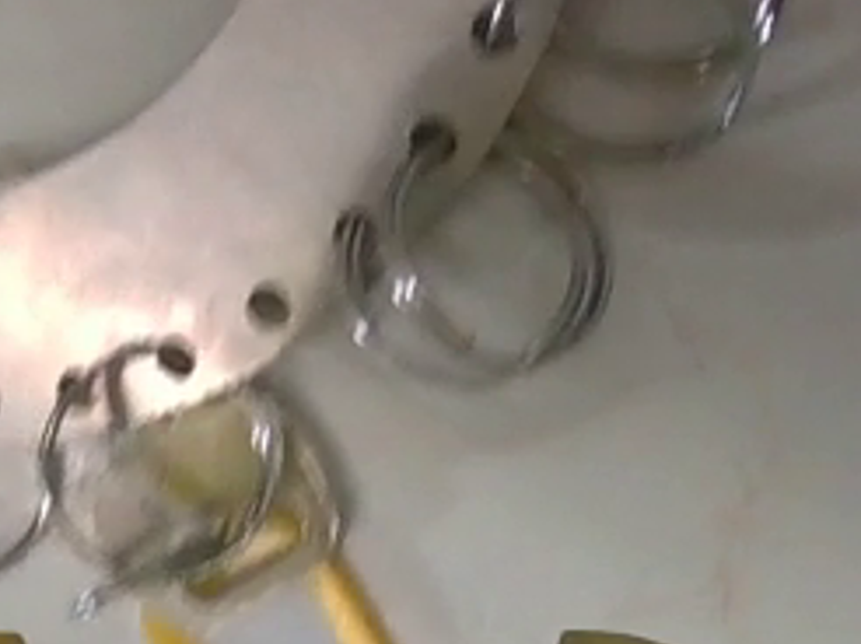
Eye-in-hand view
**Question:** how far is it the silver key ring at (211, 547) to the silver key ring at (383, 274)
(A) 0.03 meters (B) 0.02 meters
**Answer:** A

